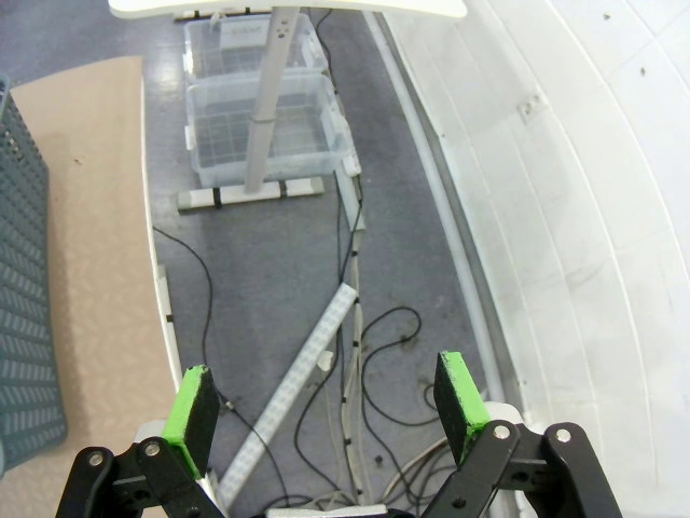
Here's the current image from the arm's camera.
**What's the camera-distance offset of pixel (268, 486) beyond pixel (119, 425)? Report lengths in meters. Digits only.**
0.768

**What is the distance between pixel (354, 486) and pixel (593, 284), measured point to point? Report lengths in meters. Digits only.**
0.933

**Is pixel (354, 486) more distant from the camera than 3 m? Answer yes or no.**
No.

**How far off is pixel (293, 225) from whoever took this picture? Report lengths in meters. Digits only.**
1.301

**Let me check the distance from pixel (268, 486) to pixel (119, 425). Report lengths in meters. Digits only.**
0.927

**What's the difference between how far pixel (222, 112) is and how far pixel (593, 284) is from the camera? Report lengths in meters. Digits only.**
0.382

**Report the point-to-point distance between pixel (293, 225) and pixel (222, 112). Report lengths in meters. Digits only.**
0.508

